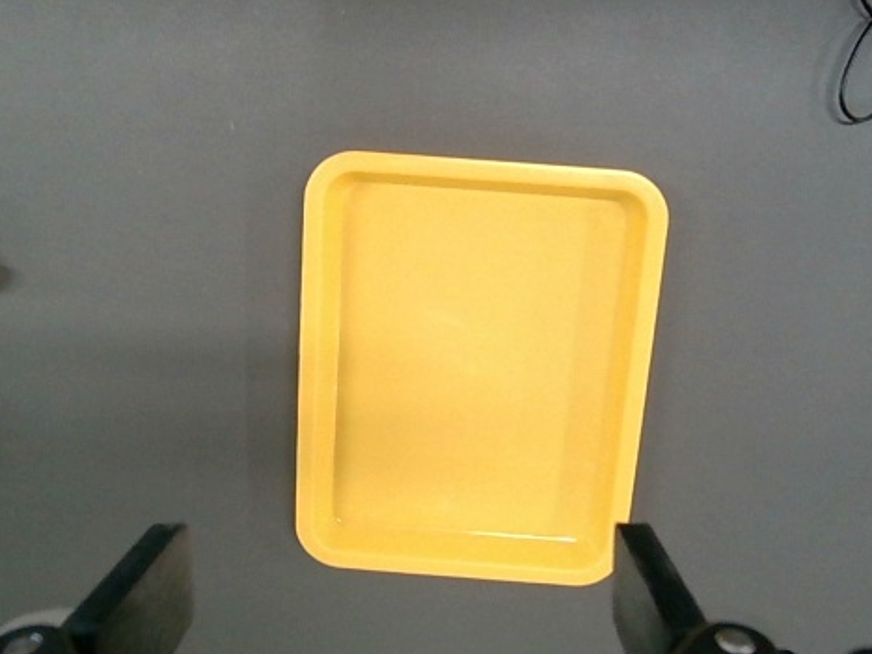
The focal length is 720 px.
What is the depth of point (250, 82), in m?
0.54
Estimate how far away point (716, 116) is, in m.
0.53
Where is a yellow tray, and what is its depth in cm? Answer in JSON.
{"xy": [481, 293], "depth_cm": 56.3}
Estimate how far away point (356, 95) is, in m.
0.54
